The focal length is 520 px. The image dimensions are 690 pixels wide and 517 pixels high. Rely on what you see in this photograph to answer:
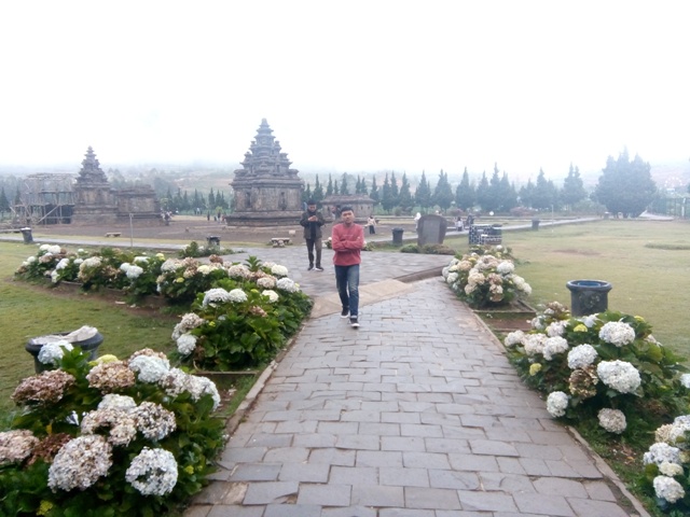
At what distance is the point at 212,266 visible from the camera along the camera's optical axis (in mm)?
8664

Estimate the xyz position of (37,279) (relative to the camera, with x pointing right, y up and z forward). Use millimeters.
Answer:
(-7031, -480, 11953)

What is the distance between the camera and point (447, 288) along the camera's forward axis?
36.9 ft

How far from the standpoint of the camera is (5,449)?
117 inches

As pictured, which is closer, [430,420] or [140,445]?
[140,445]

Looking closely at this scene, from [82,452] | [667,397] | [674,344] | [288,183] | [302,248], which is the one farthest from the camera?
[288,183]

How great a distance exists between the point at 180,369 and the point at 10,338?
4794 millimetres

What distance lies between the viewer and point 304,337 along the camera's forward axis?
718 centimetres

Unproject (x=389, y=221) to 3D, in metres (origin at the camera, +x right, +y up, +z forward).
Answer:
(4.22, 3.51, 49.31)

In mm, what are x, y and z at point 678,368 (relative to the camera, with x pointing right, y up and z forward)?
(2869, -950, 4500)

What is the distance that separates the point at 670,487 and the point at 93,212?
52218mm

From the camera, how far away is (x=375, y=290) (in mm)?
10297

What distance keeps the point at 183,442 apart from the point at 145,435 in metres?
0.30

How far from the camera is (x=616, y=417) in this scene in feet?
13.6

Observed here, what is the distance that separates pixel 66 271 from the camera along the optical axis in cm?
1116

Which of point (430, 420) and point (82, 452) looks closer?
point (82, 452)

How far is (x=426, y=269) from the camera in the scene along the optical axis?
43.6ft

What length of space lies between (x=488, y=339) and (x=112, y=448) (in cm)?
520

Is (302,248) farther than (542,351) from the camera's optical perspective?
Yes

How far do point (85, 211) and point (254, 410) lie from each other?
1970 inches

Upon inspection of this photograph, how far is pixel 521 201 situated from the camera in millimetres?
72812

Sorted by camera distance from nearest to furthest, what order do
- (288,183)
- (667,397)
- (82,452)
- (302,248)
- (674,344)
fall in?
(82,452) < (667,397) < (674,344) < (302,248) < (288,183)

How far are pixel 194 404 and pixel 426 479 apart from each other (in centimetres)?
174
